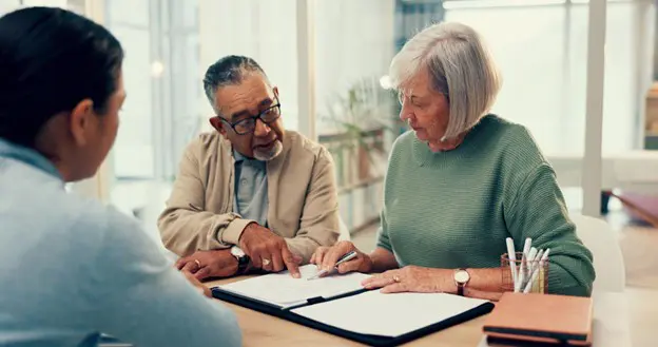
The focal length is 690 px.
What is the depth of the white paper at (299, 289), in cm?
152.7
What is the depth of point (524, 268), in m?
1.360
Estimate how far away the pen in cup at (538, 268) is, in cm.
135.0
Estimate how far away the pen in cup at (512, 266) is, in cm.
137.3
